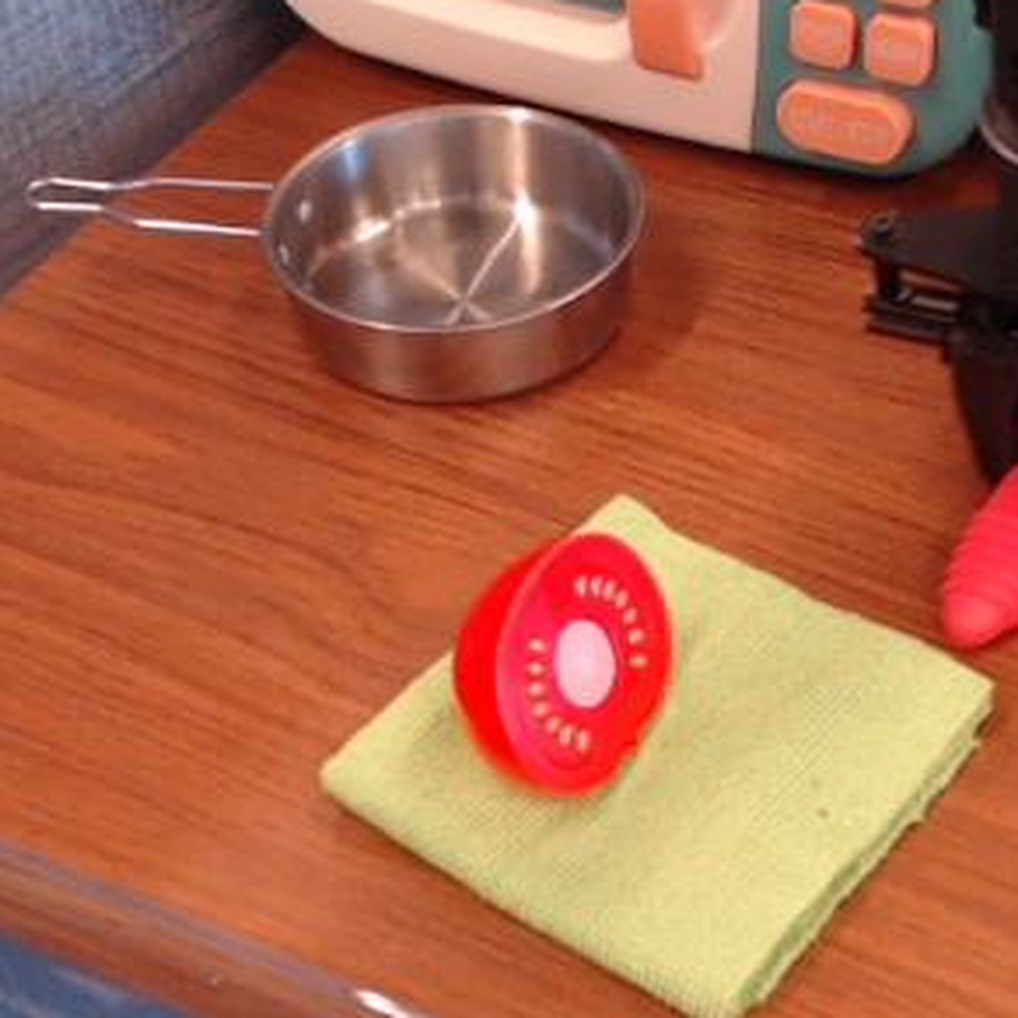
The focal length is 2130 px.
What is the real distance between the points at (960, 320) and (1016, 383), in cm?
2.1
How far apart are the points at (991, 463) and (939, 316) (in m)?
0.040
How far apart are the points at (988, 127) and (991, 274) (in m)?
0.045
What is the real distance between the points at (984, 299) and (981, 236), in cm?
1.4
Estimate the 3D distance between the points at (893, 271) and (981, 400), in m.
0.036
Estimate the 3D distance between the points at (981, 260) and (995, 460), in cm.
5.5
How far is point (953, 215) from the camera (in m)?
0.480
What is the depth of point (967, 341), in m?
0.477
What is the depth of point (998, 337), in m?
0.479
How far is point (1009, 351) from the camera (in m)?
0.476
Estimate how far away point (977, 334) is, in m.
0.476
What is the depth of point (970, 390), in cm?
48.8
